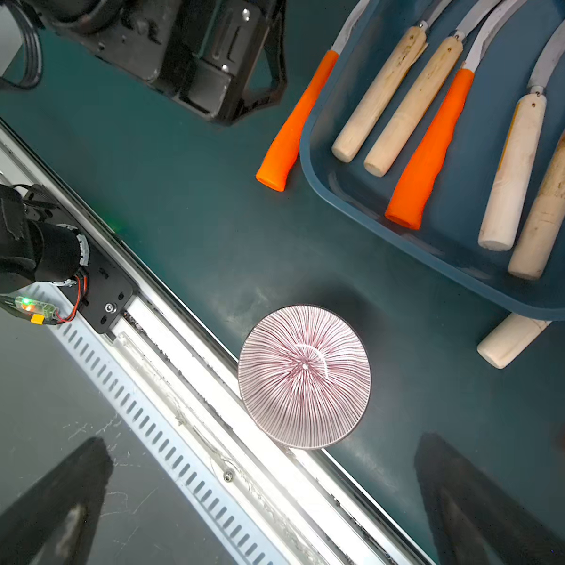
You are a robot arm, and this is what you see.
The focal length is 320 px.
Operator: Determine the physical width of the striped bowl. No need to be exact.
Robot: 113 mm
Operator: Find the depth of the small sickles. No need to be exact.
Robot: 287 mm
